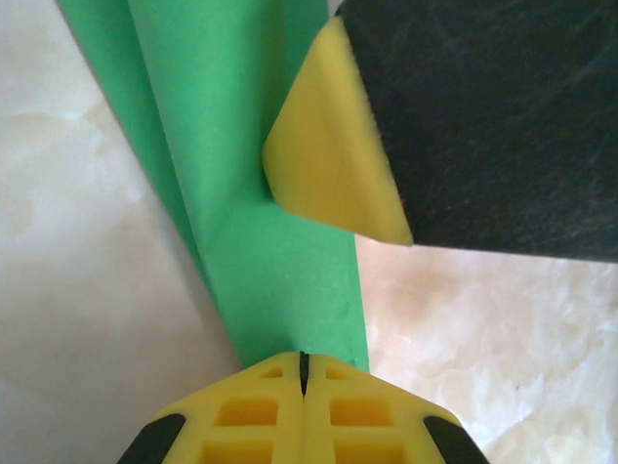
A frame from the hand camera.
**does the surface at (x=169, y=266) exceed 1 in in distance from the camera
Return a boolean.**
true

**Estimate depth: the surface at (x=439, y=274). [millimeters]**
Looks like 127 mm.

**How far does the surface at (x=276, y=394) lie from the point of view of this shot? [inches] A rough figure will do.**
About 3 in from the camera.

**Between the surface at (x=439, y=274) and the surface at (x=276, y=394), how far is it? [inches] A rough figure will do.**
They're about 3 in apart.

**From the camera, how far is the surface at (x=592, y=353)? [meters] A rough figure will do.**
Estimated at 0.18 m.

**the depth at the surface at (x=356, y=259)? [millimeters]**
Somewhere near 108 mm.

